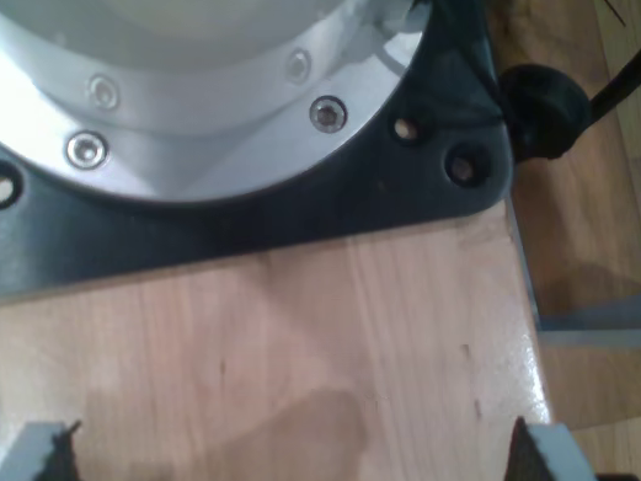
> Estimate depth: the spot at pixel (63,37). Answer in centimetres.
9.3 centimetres
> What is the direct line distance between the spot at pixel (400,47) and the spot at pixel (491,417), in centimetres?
9.1 centimetres
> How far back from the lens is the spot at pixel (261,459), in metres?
0.177 metres
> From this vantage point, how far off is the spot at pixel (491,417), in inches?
7.3 inches
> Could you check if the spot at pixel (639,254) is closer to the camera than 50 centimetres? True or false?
false
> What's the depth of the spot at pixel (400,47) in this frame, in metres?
0.166 metres
